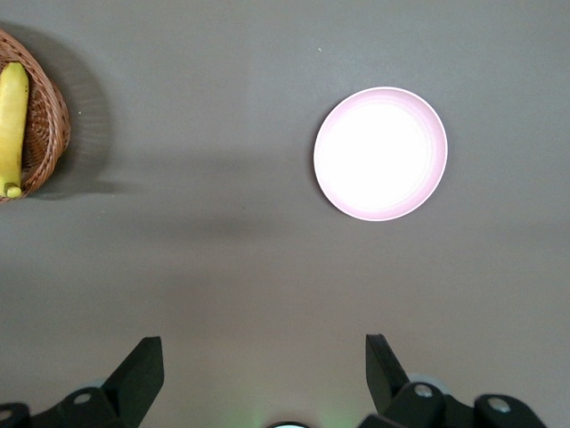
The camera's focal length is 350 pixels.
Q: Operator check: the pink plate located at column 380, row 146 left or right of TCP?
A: Right
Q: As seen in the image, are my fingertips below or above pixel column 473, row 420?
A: Above
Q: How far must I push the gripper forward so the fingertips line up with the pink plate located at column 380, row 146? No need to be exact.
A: About 0.37 meters
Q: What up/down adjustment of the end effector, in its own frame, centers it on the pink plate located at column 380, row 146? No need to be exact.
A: 0.12 meters up
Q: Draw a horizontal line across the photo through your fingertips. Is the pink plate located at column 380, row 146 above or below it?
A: Above
